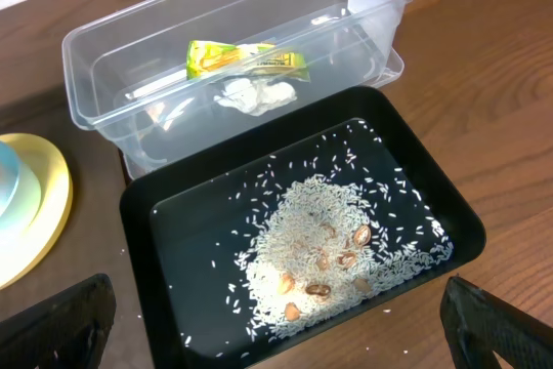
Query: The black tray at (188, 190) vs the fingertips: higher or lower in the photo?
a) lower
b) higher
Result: b) higher
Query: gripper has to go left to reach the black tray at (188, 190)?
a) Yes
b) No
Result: a) Yes
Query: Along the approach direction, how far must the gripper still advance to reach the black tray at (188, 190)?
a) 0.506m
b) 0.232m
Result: b) 0.232m
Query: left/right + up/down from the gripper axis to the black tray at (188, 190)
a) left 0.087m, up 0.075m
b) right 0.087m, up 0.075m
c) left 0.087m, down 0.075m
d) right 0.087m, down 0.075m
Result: c) left 0.087m, down 0.075m
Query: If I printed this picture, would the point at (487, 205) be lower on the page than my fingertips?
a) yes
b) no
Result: b) no
